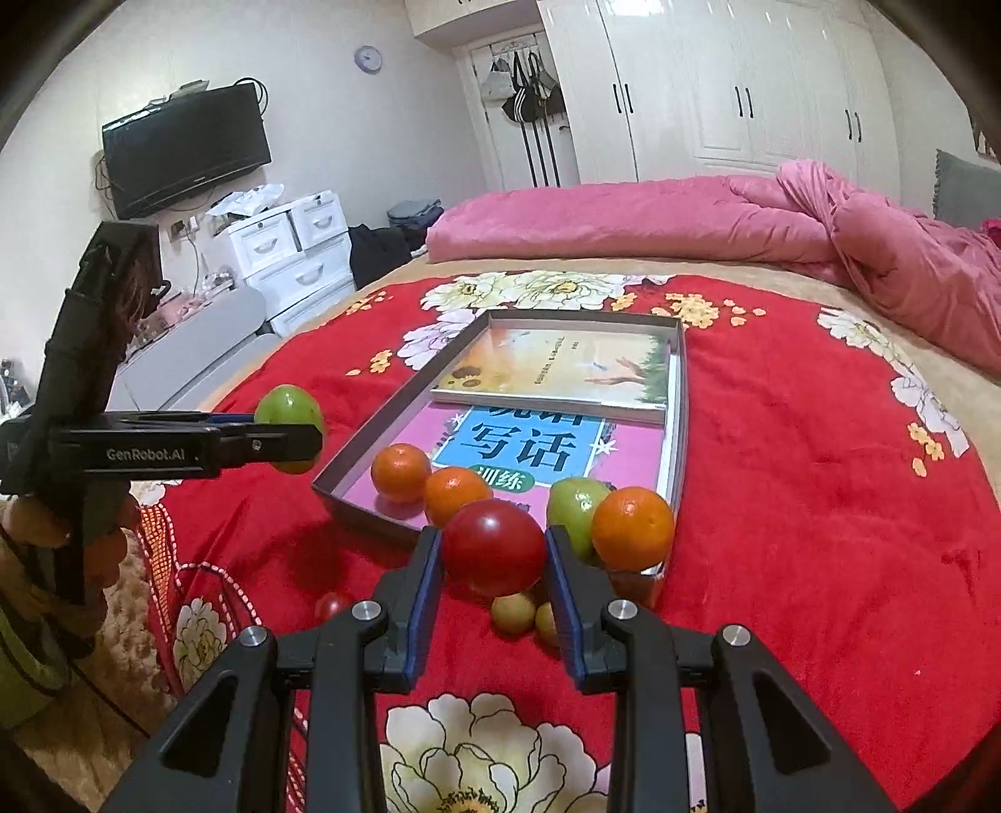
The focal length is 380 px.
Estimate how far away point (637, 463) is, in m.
0.246
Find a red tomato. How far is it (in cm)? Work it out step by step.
Location: (492, 543)
Endpoints: (473, 588), (517, 506)
Span in the image = √((517 - 473)² + (588 - 506)²) = 93 px
Actual span ≈ 2.7 cm
Distance = focal length · actual span / span in the image = 380 · 2.7 / 93 = 11.0 cm
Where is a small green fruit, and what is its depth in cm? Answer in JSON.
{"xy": [575, 498], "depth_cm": 18.6}
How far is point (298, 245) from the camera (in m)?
1.241
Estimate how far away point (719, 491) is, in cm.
20.8
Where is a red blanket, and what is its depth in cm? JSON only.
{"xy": [818, 404], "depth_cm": 23.2}
